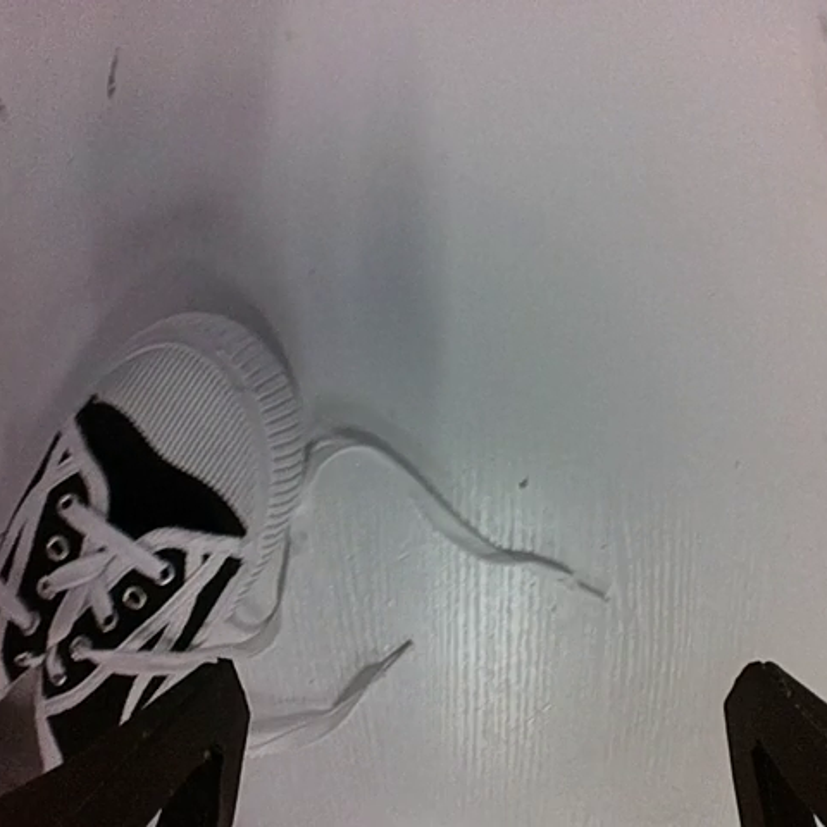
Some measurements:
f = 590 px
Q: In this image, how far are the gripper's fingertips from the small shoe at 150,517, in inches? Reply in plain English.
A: From the fingertips, the distance to the small shoe at 150,517 comes to 5.8 in.
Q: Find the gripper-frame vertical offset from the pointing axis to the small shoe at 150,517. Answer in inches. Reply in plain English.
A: In the gripper frame, the vertical correction needed to align with the small shoe at 150,517 is 1.0 in down.
